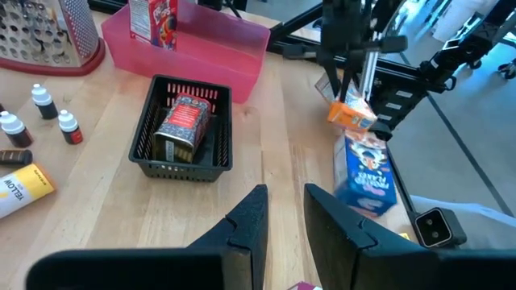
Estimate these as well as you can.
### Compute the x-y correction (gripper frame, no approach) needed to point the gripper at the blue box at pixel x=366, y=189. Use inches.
right by 5.2 in, down by 4.6 in

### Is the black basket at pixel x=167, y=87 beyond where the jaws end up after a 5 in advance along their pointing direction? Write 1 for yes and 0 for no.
1

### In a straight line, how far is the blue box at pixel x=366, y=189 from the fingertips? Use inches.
approx. 10.9 in

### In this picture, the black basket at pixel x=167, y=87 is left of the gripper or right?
left

